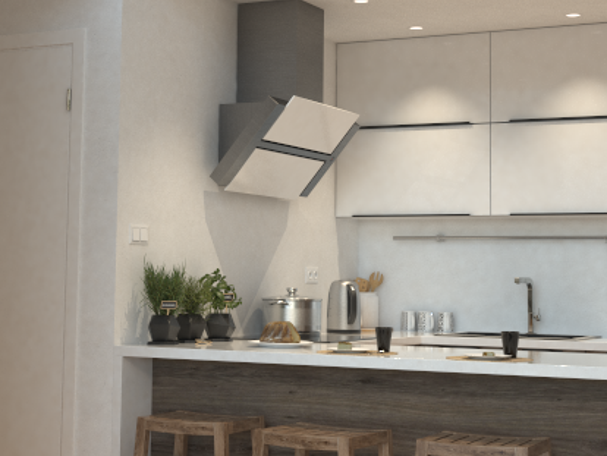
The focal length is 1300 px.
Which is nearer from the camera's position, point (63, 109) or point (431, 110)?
point (63, 109)

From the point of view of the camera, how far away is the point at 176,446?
513 centimetres

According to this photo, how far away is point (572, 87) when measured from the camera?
6475mm

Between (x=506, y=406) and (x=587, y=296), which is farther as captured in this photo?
(x=587, y=296)

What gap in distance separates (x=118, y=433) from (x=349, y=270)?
2.37m

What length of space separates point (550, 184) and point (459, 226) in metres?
0.69

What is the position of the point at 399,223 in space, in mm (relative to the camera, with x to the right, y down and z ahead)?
(527, -27, 7192)

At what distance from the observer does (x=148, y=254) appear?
5.34 metres

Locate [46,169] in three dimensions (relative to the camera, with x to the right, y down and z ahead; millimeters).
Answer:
(-1056, -241, 5296)

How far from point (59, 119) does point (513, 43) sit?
2513 millimetres

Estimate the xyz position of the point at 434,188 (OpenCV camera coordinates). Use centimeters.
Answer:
(68, -21, 677)

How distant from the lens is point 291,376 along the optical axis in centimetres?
502

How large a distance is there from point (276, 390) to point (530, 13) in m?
2.35

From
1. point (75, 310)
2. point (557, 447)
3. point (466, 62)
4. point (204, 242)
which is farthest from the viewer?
point (466, 62)

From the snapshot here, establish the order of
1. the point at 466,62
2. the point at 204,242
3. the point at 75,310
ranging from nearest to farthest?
the point at 75,310 < the point at 204,242 < the point at 466,62

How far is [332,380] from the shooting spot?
4946 mm

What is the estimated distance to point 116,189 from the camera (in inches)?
202

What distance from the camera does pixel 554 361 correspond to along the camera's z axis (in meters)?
4.55

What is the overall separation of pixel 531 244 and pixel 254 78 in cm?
184

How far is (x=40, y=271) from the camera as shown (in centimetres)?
529

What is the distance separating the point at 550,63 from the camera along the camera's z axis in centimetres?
653

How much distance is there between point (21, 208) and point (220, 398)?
1139 mm

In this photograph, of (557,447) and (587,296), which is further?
(587,296)
